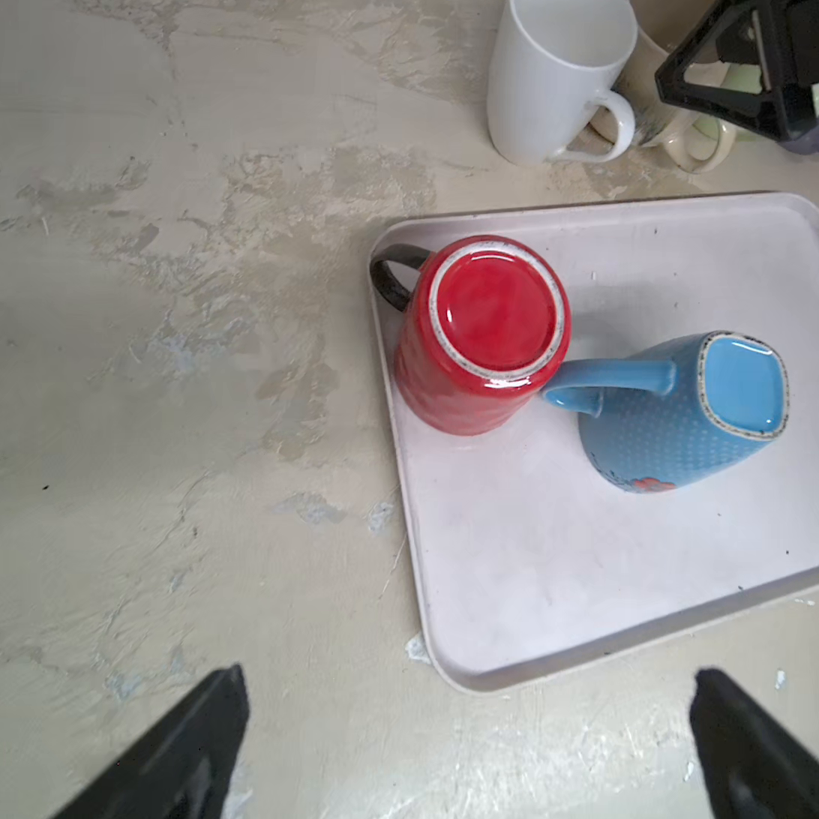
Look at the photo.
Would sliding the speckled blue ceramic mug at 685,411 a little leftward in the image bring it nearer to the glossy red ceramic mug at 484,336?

yes

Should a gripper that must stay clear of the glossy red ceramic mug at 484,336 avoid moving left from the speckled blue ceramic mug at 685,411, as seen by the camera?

yes

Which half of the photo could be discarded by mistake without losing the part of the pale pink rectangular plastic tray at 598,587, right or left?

left

